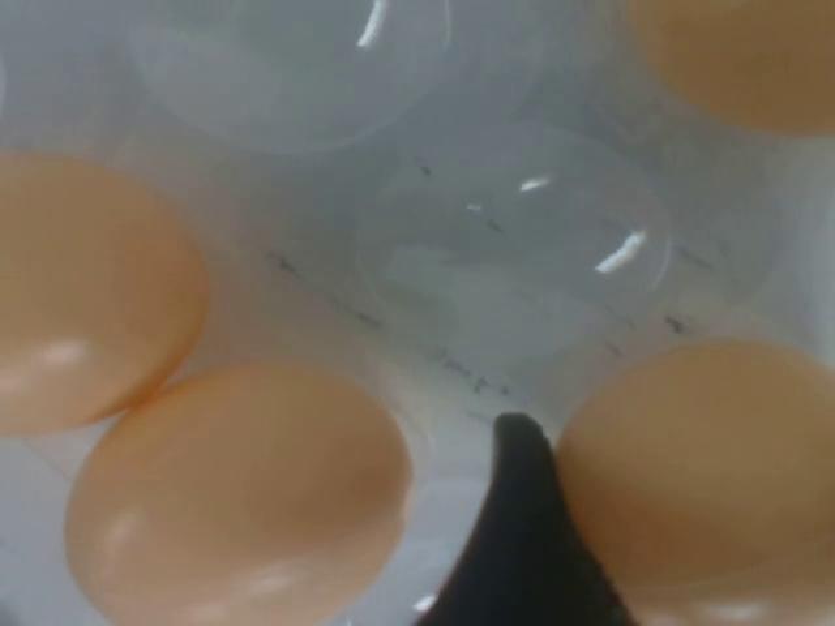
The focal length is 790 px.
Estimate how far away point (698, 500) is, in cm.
10.3
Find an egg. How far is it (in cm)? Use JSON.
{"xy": [242, 502], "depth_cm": 11.8}
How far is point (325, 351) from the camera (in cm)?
14.7
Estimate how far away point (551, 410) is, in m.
0.145
